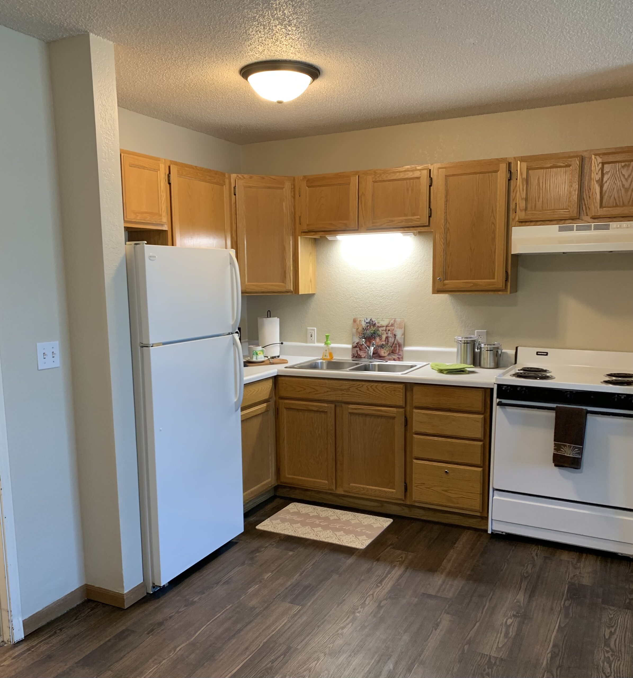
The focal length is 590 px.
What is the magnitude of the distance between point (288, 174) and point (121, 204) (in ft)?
6.41

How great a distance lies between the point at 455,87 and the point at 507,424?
184 cm

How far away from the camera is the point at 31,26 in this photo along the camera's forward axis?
232cm

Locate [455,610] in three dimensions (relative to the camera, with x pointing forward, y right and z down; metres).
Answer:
(2.53, 0.60, 1.18)

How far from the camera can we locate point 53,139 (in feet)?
8.22

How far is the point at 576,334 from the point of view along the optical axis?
3.58 m

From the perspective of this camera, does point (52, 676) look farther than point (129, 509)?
No

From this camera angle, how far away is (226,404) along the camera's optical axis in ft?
10.1

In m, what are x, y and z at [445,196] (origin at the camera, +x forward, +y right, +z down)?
(3.53, 0.78, -0.86)

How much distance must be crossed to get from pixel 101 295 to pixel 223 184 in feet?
5.23

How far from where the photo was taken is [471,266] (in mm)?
3512

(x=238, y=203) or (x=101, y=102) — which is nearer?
(x=101, y=102)

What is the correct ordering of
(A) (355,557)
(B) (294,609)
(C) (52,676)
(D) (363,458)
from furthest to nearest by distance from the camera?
(D) (363,458)
(A) (355,557)
(B) (294,609)
(C) (52,676)

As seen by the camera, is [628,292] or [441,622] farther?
[628,292]

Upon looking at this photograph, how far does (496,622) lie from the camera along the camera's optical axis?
2439mm

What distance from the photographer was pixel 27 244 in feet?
7.93

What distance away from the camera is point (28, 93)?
240cm

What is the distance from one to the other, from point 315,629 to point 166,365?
4.26ft

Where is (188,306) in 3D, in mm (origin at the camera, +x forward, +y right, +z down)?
(2779, -607, -154)

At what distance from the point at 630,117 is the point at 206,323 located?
265cm

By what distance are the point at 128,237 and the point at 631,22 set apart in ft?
9.16

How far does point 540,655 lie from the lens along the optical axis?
2230mm

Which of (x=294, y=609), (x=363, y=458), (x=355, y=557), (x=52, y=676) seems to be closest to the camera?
(x=52, y=676)
